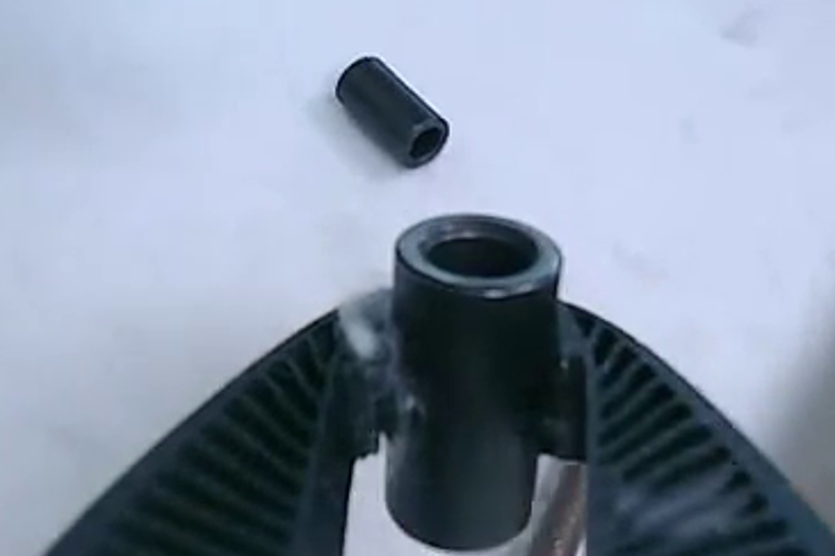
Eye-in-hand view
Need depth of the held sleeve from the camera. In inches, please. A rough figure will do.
About 5 inches.
